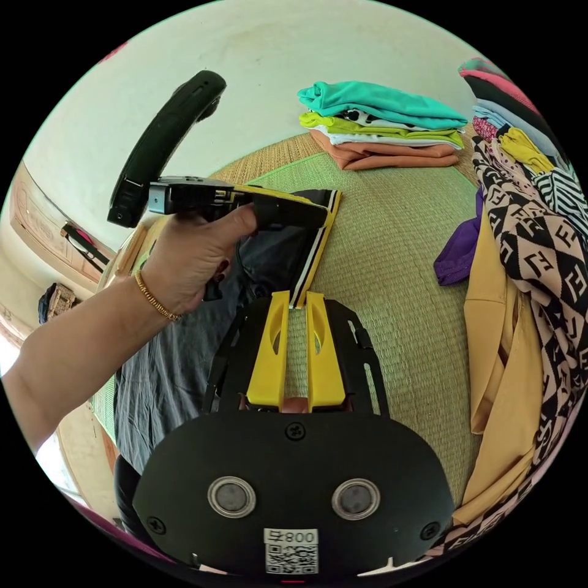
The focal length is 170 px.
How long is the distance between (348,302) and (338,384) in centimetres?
11.8

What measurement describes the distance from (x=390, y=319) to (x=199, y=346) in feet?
0.80

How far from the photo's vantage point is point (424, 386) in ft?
0.37

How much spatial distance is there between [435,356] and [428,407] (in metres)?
0.05

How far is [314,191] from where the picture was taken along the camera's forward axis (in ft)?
0.82

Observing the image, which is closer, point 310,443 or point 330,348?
point 310,443

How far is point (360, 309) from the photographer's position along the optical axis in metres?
0.16

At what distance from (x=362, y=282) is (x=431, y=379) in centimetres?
11.7

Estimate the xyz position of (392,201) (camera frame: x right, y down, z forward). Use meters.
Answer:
(0.140, -0.140, 0.199)

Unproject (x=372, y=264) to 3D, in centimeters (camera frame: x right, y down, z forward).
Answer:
(8.6, -3.8, 17.6)

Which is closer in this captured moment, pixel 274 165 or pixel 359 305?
pixel 359 305

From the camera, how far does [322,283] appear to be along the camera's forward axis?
0.624ft

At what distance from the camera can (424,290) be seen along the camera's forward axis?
0.14 metres

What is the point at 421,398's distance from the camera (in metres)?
0.11

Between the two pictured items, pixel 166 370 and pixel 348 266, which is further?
pixel 166 370

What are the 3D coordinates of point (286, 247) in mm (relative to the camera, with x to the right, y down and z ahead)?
(-11, -71, 225)

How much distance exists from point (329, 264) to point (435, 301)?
0.405 ft

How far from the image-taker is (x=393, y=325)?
0.476 feet

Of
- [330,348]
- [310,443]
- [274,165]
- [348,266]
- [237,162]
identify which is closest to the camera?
[310,443]

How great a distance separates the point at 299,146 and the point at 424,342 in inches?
22.10

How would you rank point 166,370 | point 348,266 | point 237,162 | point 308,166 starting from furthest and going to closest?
point 237,162 > point 308,166 > point 166,370 > point 348,266

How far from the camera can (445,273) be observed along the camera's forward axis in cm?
13.3

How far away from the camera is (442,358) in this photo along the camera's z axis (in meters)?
0.12
